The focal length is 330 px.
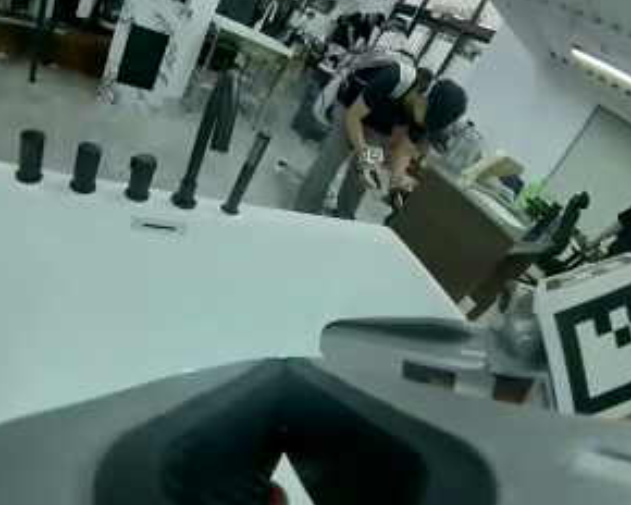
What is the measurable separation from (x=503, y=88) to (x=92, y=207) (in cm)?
731.5

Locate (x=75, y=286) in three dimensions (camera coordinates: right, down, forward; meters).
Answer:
(-0.488, 0.082, 0.582)

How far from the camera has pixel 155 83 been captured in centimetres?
199.9

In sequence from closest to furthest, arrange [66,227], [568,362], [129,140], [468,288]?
[568,362]
[66,227]
[468,288]
[129,140]

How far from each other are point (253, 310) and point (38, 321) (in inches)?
20.38

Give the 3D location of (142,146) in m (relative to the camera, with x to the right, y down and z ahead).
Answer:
(-1.060, -0.632, 1.787)

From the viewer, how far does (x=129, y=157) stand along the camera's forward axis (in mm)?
1641

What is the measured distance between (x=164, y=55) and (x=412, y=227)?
1983 mm

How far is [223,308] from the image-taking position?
0.818m

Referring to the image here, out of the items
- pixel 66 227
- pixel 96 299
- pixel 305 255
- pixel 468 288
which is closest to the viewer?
pixel 66 227

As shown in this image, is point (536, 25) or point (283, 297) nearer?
point (283, 297)

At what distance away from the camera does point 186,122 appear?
2.320m

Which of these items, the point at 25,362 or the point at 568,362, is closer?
the point at 568,362

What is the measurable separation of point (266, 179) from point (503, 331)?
2.277 m

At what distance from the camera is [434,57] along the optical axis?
7.167 metres

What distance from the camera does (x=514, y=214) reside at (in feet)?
5.417

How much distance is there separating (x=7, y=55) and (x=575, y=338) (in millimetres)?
3203

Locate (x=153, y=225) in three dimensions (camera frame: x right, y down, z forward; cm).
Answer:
(-32.1, -4.9, 60.7)

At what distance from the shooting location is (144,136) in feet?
6.155

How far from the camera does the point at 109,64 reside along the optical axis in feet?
5.699

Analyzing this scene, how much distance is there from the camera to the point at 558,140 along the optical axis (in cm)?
506.1

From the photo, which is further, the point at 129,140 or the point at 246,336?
the point at 129,140

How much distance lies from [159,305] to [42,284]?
10.28 inches
